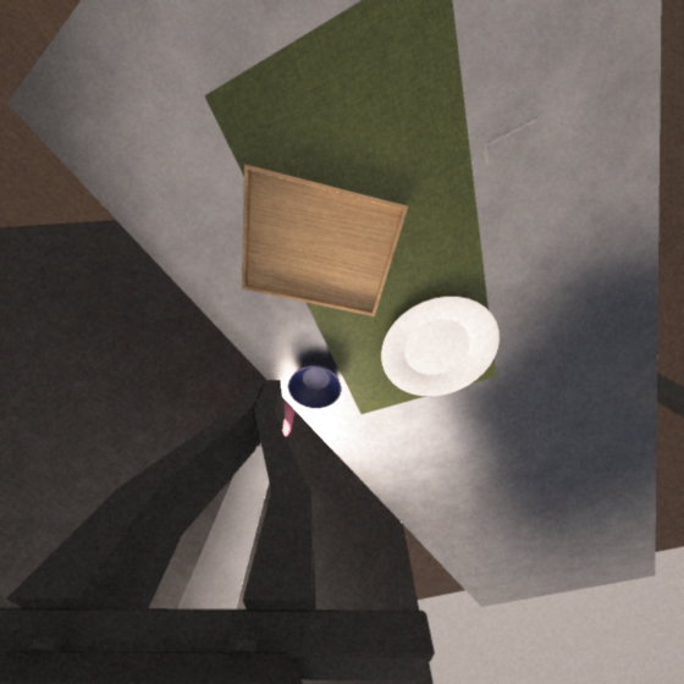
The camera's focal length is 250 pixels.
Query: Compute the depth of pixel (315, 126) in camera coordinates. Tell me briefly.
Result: Approximately 11.6 in.
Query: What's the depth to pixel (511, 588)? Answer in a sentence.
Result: It's about 38.5 in away.
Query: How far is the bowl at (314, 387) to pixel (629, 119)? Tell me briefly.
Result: 22.2 in
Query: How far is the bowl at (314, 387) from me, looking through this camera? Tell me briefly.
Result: About 19.0 in.
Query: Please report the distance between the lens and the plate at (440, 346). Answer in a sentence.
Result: I'd say 17.2 in.
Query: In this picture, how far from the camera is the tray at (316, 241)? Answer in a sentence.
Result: It's roughly 13.9 in from the lens.
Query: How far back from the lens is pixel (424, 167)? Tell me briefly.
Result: 12.4 in, roughly.
